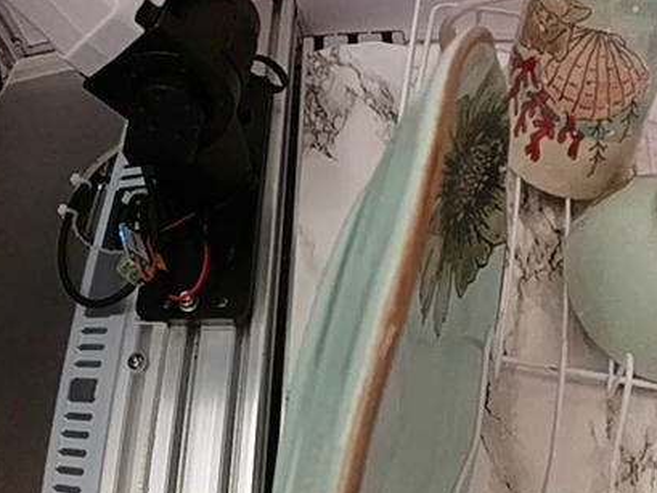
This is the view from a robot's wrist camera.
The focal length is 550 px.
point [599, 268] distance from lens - 252 mm
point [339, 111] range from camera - 391 mm
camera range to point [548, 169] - 293 mm
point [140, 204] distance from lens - 347 mm
